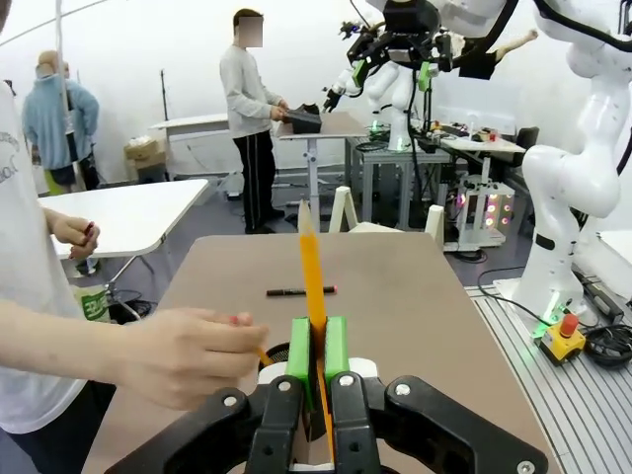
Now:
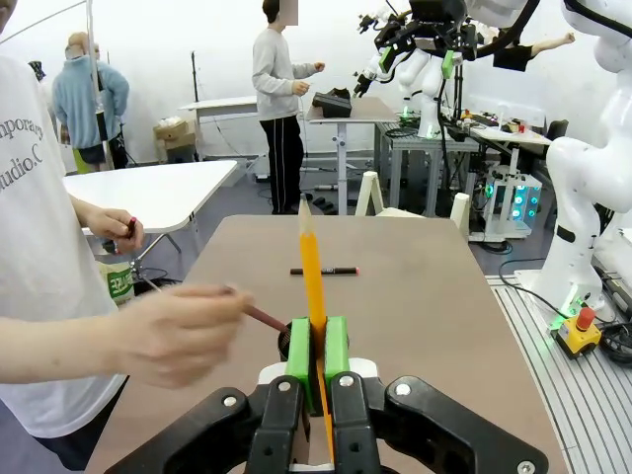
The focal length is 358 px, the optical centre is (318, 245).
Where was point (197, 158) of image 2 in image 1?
[167, 177]
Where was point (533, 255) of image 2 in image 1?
[509, 263]
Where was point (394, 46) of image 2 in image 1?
[367, 59]
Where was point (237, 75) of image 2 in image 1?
[205, 93]
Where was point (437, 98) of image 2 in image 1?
[407, 110]
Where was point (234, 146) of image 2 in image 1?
[204, 164]
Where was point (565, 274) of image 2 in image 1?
[546, 281]
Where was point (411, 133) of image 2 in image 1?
[381, 147]
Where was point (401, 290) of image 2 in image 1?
[381, 307]
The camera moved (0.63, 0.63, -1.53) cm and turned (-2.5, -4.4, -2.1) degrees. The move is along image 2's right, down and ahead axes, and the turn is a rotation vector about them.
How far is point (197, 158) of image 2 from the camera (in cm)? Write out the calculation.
In image 1: (167, 177)
Lens distortion: too large to triangulate
Estimated depth ~ 409.7 cm
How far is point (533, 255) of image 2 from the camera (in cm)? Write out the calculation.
In image 1: (509, 263)
Lens distortion: too large to triangulate
Estimated depth ~ 254.1 cm
